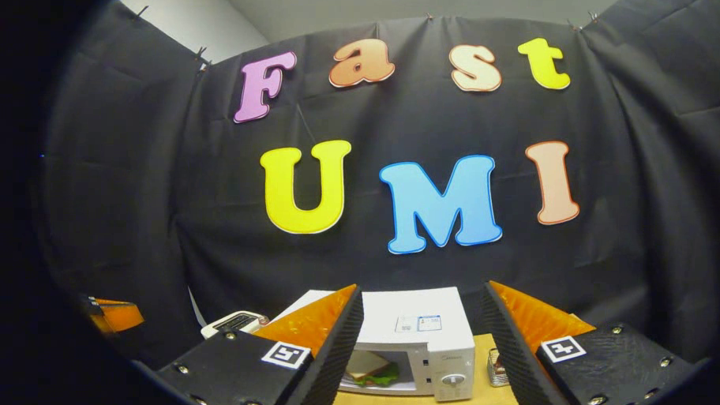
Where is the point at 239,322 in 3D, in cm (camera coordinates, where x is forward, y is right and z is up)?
(69.0, -43.0, -45.4)

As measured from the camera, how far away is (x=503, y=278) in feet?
2.120

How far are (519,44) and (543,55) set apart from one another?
0.368ft

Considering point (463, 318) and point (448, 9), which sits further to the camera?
point (448, 9)

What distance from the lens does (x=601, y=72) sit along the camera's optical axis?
1.674 feet

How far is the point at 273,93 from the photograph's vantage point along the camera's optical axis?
0.821 meters

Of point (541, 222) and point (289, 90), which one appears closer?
point (541, 222)

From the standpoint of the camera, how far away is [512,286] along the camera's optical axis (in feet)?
2.086

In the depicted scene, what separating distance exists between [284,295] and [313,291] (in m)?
0.174

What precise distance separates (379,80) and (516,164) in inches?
21.55

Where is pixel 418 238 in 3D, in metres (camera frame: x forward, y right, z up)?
(0.710, 0.166, -0.121)

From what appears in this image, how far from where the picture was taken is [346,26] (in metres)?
0.795

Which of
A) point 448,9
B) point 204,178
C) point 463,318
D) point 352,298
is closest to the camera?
point 352,298

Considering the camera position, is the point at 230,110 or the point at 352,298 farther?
the point at 230,110

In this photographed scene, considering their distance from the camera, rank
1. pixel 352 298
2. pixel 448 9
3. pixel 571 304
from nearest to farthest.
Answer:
pixel 352 298
pixel 571 304
pixel 448 9

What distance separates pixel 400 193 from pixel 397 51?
22.46 inches

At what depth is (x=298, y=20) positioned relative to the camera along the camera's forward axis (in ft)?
5.404

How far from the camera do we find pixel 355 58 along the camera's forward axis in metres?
0.769

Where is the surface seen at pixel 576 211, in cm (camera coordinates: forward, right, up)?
(59.7, 68.8, -5.5)

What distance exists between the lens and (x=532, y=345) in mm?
66

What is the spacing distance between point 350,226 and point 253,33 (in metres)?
2.234

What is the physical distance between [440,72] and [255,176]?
747 mm

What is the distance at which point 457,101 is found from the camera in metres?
0.702
